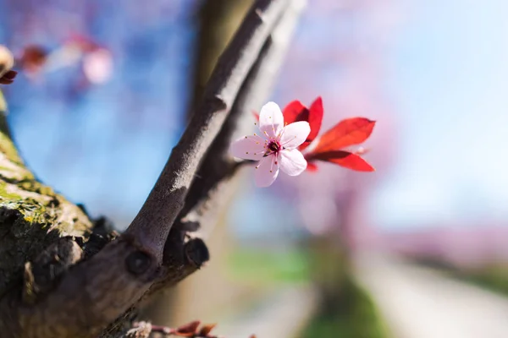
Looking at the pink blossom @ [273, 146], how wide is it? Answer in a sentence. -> Edge to edge, the pink blossom @ [273, 146] spans 2.3 centimeters.
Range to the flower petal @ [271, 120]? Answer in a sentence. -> Along the camera's viewing axis, the flower petal @ [271, 120] is 15.7 centimeters out.
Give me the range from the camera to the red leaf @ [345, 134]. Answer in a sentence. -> Judging by eye, the red leaf @ [345, 134] is 16.5 centimeters from the camera.
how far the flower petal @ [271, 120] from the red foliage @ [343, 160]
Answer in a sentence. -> The 3D distance between the flower petal @ [271, 120] and the red foliage @ [343, 160] comes to 2.6 centimeters.
